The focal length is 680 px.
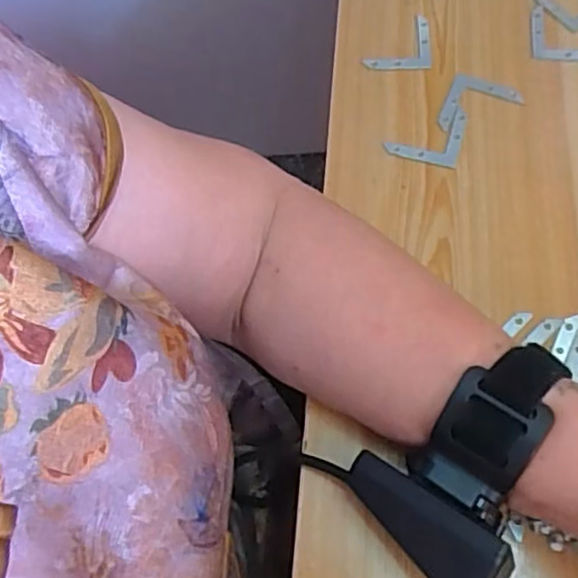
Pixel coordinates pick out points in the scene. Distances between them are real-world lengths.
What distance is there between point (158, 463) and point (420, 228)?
0.217 metres

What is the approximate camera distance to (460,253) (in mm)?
366

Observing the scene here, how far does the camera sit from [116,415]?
0.200 meters

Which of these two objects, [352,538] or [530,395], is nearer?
[530,395]

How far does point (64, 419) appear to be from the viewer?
188mm

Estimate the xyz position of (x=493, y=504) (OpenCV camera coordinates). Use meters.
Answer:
(0.080, 0.084, 0.269)

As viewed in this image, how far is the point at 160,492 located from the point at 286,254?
0.123 m

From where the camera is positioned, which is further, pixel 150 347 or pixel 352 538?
pixel 352 538

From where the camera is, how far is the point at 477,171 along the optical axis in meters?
0.384

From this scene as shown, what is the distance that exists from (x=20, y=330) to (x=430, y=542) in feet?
0.584

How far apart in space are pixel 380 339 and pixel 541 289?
0.118 meters

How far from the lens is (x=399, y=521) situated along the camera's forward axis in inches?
11.01

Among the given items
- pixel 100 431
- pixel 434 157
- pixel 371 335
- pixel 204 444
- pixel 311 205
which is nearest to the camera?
pixel 100 431

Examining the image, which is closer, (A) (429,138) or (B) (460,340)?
(B) (460,340)

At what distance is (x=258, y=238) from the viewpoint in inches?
11.74

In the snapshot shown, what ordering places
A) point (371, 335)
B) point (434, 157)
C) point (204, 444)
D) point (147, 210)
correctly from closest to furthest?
point (204, 444) < point (147, 210) < point (371, 335) < point (434, 157)

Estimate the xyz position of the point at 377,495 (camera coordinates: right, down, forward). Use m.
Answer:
(0.037, 0.085, 0.287)

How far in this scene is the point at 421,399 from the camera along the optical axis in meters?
0.272

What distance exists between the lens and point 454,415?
0.865 ft

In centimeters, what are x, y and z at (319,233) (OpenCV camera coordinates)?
(1.3, -2.4, 30.0)

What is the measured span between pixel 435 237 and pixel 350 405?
120mm

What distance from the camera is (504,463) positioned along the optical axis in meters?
0.252
